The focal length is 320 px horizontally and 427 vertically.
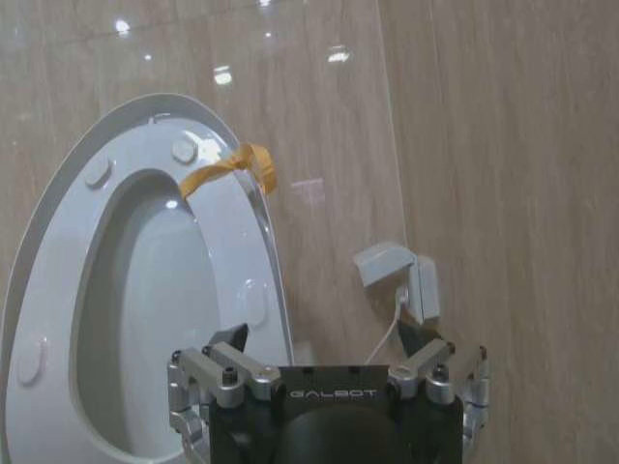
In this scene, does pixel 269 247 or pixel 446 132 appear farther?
pixel 446 132

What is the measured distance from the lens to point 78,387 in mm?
417

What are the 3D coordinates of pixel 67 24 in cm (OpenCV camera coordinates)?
(-56.5, -36.7, 72.1)

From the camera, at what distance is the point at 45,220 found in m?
0.468

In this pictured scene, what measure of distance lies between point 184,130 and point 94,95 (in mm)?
412

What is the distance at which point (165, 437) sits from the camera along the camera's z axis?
44.8 cm

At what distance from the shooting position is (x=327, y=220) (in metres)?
0.741

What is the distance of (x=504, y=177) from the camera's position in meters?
0.394

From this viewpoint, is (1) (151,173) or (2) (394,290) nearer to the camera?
(1) (151,173)

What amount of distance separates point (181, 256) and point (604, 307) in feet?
1.666

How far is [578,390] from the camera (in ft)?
1.032

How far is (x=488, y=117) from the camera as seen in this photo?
1.352 feet

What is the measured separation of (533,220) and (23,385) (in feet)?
2.085

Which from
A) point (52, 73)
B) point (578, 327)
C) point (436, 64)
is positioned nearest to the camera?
point (578, 327)

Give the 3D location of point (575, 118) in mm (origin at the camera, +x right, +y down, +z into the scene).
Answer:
(245, -82, 289)

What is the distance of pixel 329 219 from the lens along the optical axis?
2.431ft

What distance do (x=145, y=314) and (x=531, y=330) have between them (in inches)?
20.79

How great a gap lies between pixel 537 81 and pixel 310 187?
48.1 centimetres

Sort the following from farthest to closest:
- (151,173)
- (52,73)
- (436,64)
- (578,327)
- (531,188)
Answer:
1. (52,73)
2. (436,64)
3. (151,173)
4. (531,188)
5. (578,327)

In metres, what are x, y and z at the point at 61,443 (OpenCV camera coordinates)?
(-0.310, 0.192, 0.386)

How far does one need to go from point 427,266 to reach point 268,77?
0.481 m

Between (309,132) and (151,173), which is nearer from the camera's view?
(151,173)

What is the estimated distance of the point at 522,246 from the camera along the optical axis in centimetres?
37.5
